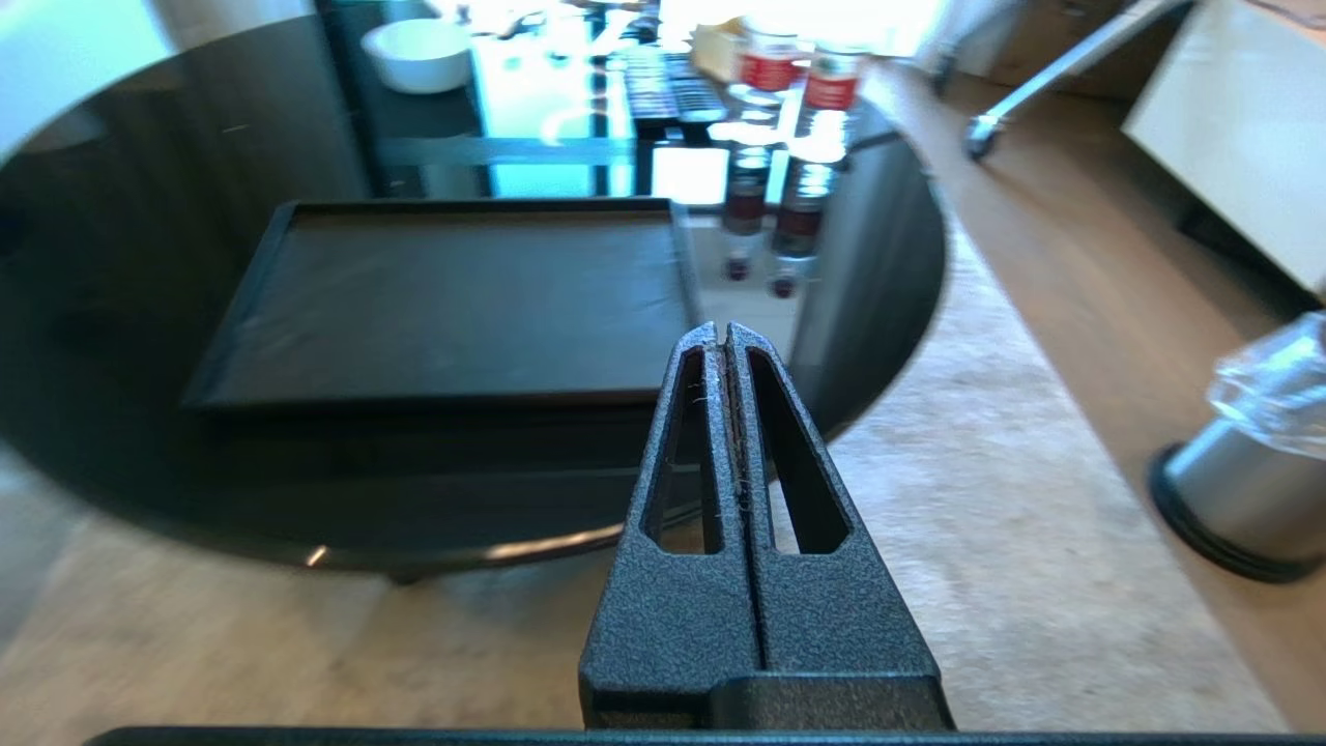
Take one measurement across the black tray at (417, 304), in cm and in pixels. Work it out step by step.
Physical size ≈ 32.9 cm
Opposite edges: (231, 307), (696, 302)
Apparent size = √((696 − 231)² + (307 − 302)²) = 465 px
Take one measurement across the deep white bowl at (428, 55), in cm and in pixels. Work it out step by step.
Physical size ≈ 10.6 cm
Opposite edges: (370, 58), (470, 54)
Apparent size = √((470 − 370)² + (58 − 54)²) = 100 px
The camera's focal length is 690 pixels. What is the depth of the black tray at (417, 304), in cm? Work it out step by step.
Distance = focal length × physical size / apparent size = 690 × 32.9 / 465 = 48.8 cm
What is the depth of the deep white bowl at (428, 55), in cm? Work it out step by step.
Distance = focal length × physical size / apparent size = 690 × 10.6 / 100 = 73.1 cm
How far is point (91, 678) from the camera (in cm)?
71.9
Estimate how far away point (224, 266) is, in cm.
51.5
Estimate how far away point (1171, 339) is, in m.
1.278
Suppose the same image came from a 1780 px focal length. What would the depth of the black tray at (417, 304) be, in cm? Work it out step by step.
Distance = focal length × physical size / apparent size = 1780 × 32.9 / 465 = 125.9 cm
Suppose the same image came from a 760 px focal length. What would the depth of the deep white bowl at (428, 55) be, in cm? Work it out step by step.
Distance = focal length × physical size / apparent size = 760 × 10.6 / 100 = 80.6 cm
